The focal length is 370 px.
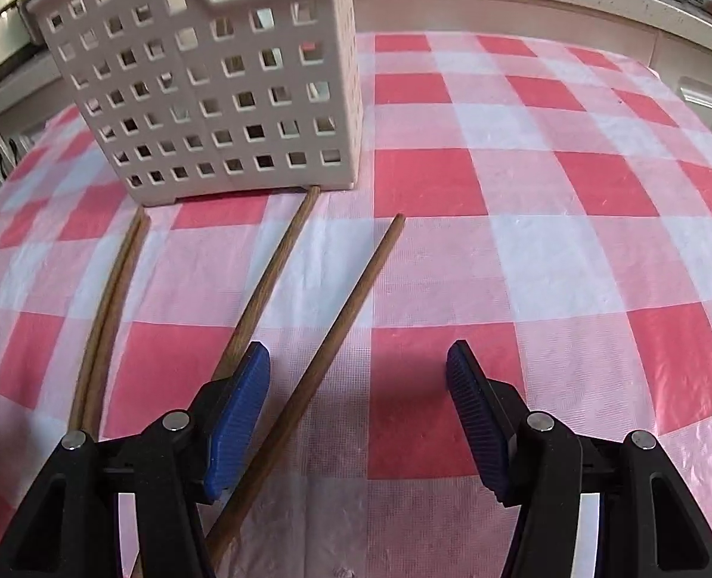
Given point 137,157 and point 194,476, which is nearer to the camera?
point 194,476

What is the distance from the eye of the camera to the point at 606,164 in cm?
18.3

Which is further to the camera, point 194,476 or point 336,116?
point 336,116

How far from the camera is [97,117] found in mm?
141

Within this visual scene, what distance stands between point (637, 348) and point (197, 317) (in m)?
0.190

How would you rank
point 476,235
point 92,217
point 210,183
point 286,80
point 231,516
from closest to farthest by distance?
1. point 231,516
2. point 286,80
3. point 476,235
4. point 210,183
5. point 92,217

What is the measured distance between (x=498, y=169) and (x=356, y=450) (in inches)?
6.31

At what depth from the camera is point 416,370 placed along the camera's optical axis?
0.130 m

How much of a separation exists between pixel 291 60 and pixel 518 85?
21.3 cm

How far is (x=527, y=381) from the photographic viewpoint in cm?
12.2

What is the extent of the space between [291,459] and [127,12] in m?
0.186

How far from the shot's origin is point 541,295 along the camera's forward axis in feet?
0.460

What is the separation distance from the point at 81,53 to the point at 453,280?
20.3 cm

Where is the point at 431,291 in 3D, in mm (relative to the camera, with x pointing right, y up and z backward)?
(31, -1, -148)

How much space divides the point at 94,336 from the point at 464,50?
0.378 meters

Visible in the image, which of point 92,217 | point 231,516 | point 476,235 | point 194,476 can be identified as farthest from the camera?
point 92,217

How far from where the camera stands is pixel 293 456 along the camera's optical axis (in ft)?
0.382

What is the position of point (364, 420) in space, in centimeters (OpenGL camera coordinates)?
(0.3, -4.5, -12.2)

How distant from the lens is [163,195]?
19.0 cm

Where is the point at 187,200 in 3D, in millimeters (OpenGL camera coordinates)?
(-100, 51, -197)

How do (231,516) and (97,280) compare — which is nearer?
(231,516)

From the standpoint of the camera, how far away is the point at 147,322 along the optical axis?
15.2cm

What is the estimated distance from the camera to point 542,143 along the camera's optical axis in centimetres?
19.8
